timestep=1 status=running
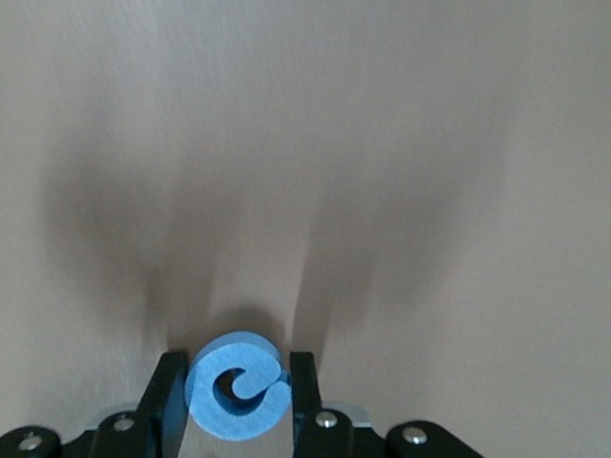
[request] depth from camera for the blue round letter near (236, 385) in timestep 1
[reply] 5.8 inches.
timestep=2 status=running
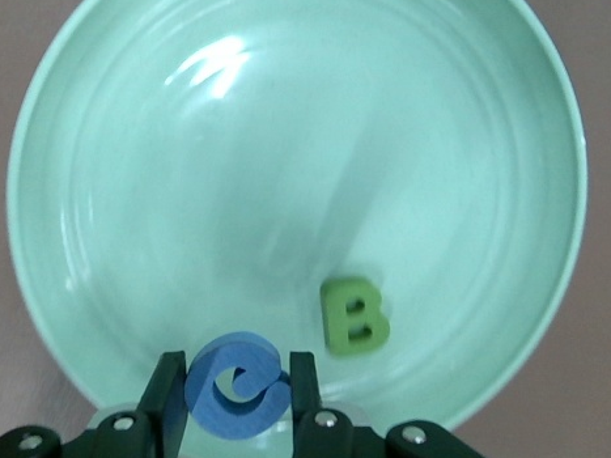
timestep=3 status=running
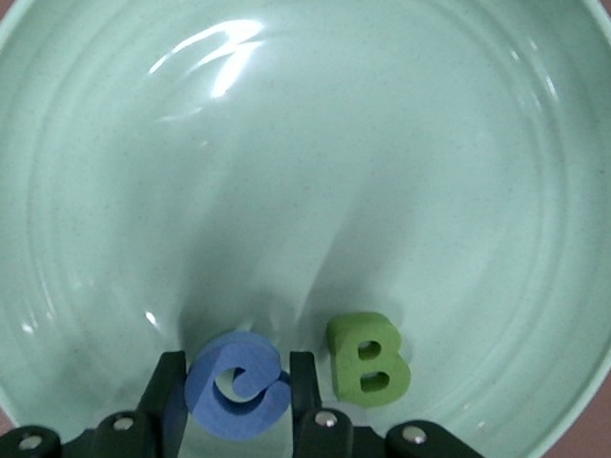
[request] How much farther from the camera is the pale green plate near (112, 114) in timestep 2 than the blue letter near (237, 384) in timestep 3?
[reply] 1.1 inches.
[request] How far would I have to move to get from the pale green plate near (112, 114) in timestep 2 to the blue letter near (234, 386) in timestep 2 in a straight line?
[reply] 3.9 inches.
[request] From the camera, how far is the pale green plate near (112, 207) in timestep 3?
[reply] 6.1 inches.
